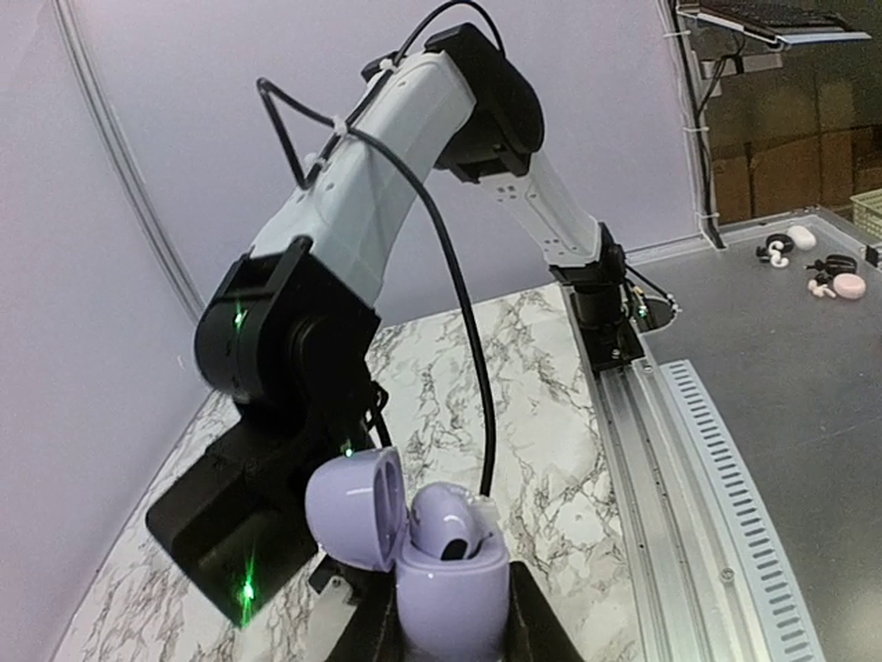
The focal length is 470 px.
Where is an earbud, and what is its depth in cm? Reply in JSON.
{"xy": [445, 520], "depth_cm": 8.9}
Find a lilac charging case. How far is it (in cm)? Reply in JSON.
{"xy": [451, 600], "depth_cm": 6.9}
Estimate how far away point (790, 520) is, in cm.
29.3
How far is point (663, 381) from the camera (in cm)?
48.9
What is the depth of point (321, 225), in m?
0.20
